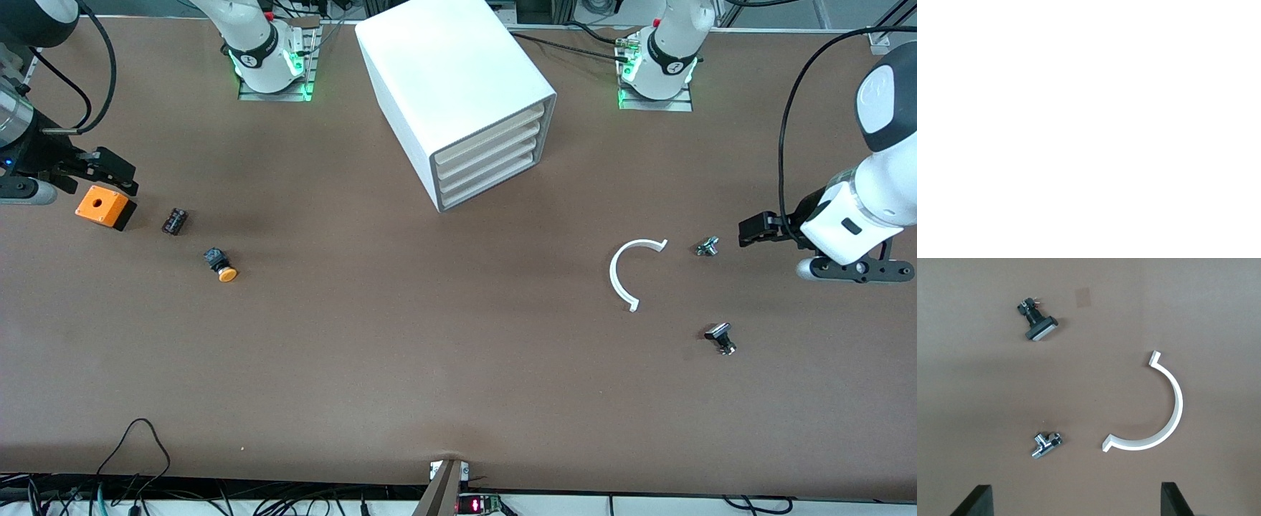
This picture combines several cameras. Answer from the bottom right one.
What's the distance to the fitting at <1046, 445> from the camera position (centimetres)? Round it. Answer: The camera is 50 cm from the fitting at <1046, 445>.
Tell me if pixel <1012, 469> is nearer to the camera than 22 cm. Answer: No.
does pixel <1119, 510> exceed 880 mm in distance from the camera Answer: No.
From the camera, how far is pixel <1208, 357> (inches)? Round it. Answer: It's 19 in away.
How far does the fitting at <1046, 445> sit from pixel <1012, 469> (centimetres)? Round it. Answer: Estimated: 9 cm.
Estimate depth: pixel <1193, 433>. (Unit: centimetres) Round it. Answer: I'd say 51 cm.
